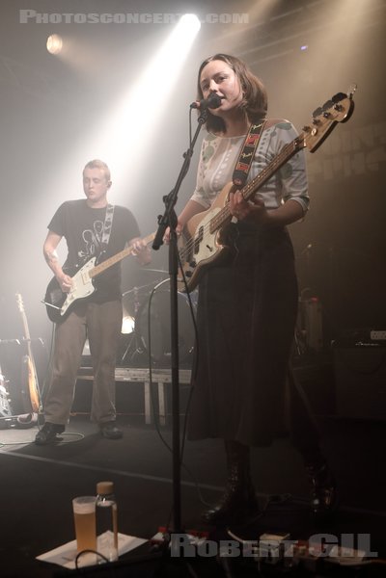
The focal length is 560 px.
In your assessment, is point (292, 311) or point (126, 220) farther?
point (126, 220)

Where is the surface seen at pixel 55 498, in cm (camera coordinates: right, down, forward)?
(-69, 106, 283)

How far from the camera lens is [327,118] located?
2143 millimetres

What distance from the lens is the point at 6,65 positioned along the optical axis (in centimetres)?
646

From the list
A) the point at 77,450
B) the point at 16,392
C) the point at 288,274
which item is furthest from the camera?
the point at 16,392

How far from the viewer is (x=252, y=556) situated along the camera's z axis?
1964 mm

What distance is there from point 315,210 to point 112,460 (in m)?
3.87

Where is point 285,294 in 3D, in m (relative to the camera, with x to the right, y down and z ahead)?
(0.38, 0.02, 2.32)

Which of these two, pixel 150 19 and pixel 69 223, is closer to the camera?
pixel 69 223

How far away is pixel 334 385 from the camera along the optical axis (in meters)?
5.24

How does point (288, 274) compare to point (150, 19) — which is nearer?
point (288, 274)

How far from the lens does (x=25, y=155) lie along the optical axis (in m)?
6.92

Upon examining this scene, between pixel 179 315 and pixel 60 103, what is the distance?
137 inches

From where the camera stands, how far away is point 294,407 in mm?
2338

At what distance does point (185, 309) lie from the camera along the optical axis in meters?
5.30

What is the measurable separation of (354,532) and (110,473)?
1576 millimetres

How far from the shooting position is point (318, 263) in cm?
616

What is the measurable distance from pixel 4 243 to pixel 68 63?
2222mm

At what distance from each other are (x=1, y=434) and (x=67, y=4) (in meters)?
4.18

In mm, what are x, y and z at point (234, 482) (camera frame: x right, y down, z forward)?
(182, 838, 2436)

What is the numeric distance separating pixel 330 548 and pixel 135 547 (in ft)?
2.35

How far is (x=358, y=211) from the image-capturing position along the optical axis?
606 cm

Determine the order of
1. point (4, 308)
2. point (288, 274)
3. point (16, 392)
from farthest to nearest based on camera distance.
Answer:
1. point (4, 308)
2. point (16, 392)
3. point (288, 274)
